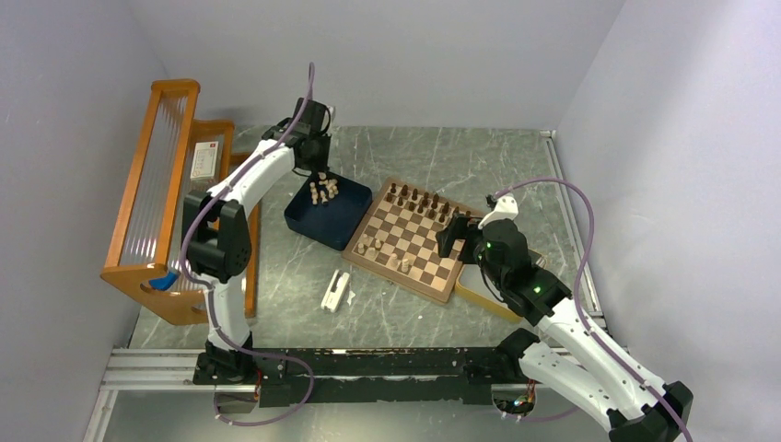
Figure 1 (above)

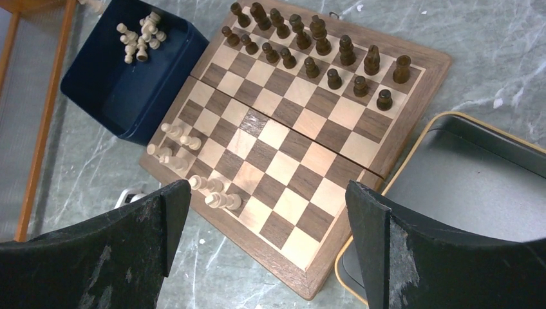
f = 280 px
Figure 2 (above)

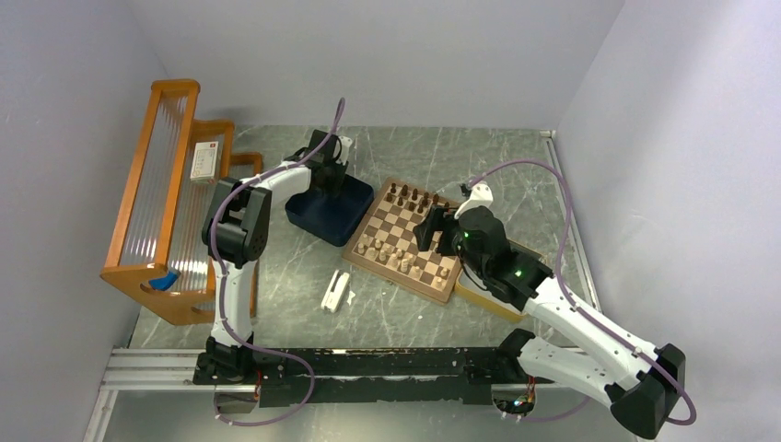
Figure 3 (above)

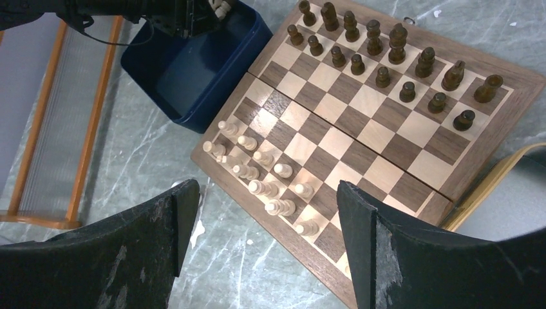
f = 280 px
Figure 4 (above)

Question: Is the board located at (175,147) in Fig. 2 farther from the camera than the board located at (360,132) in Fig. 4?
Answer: Yes.

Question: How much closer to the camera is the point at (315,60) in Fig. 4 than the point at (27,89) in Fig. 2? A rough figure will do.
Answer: 8 inches.

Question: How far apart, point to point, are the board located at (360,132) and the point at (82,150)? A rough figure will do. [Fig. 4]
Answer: 18 inches.

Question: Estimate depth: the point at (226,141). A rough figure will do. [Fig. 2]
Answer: 14 inches.

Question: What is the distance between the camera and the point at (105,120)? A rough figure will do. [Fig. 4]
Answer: 20 inches.

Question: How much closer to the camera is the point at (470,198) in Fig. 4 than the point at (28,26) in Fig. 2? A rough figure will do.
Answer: 13 inches.

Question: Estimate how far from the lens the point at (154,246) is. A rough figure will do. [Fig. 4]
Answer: 4 inches.

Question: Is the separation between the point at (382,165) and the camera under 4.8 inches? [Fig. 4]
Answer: No.

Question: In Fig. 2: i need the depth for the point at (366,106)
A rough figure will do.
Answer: 12 inches.

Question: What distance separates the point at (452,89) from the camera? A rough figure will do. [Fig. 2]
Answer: 12 inches.

